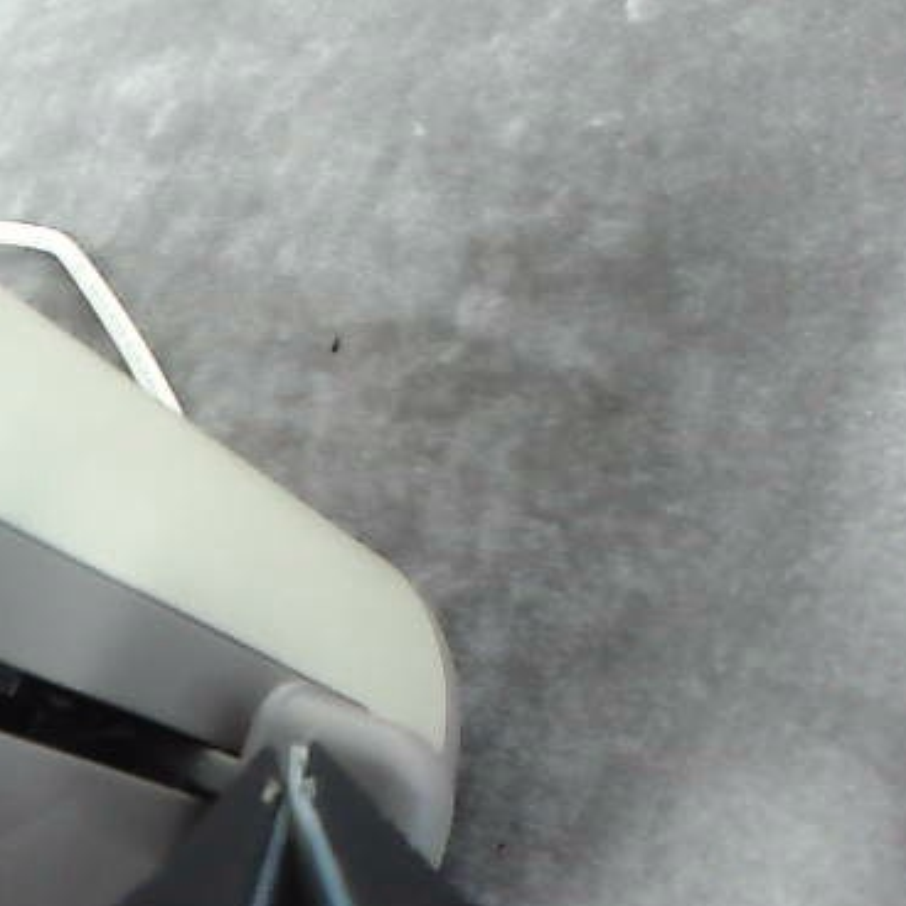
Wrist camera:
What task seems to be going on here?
The gripper seems to be near a pale object with a rounded end, but the exact task isn't clear.
What's the lateral misalignment of the spot at <365, 749> relative to the jaws in millimetres? A rough figure will do. Answer in JSON. Use signs: + is right.
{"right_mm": 9}
How far ahead, along the approach direction, is the spot at <365, 749> from the gripper fingers in millimetres? A rough figure will do. Answer in JSON.
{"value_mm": 31}
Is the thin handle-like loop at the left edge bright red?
No, it's white.
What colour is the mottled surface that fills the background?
The mottled surface is grey.
